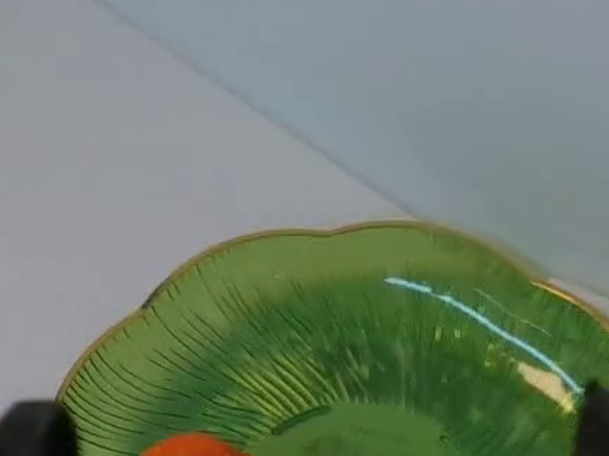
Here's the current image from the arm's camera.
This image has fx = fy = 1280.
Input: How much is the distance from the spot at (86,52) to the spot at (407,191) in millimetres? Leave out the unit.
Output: 194
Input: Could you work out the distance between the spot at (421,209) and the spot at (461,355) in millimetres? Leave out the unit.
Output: 78
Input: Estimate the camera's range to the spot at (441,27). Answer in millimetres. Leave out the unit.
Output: 469
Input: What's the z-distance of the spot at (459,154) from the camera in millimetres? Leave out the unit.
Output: 520
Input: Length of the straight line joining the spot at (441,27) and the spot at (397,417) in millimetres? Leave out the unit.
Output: 158
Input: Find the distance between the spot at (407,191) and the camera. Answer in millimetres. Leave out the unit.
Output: 569
